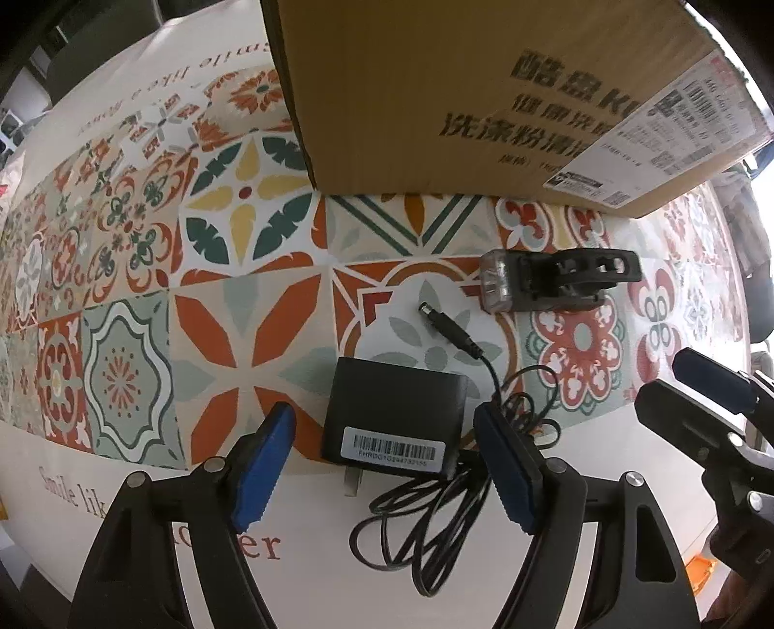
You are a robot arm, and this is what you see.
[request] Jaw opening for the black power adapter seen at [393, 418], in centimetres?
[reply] 5.0 cm
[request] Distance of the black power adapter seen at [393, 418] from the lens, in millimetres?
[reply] 104 mm
